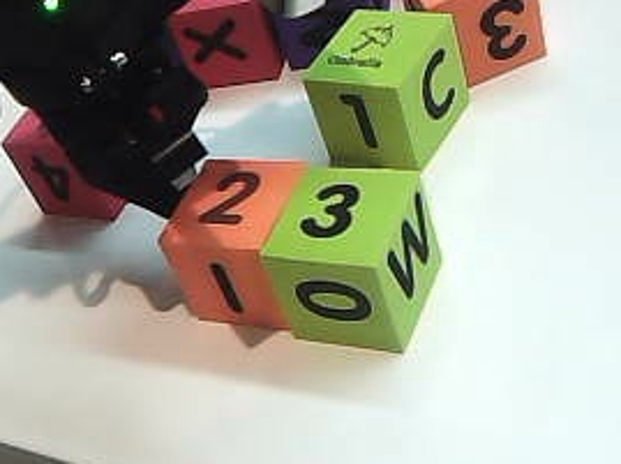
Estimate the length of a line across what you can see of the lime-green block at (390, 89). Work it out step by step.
Actual size ≈ 7.6 cm
Endpoints: (305, 86), (466, 93)
Size in the image = √((466 − 305)² + (93 − 86)²) = 161 px
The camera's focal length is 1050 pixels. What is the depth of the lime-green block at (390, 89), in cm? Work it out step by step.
Depth = focal length × actual size ÷ size in the image = 1050 × 7.6 ÷ 161 = 49.6 cm
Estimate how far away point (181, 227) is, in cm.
43.4
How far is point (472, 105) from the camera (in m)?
0.50
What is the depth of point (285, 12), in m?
0.41
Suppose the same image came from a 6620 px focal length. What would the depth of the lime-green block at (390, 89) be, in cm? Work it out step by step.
Depth = focal length × actual size ÷ size in the image = 6620 × 7.6 ÷ 161 = 312.5 cm
